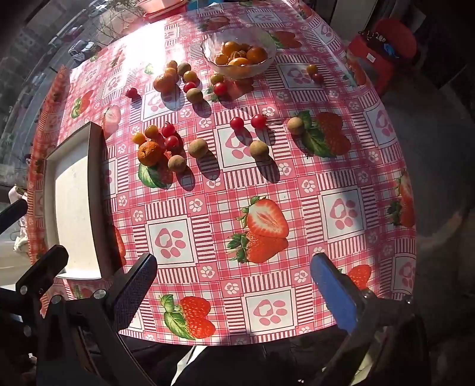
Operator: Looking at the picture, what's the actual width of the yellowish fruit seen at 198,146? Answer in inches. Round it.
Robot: My estimate is 1 inch.
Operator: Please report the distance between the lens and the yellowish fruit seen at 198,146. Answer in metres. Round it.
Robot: Somewhere near 0.23 metres.
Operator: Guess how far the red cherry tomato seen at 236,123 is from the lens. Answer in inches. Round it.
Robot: About 9 inches.
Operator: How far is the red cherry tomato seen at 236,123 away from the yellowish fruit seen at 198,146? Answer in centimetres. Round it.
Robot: They're about 6 centimetres apart.
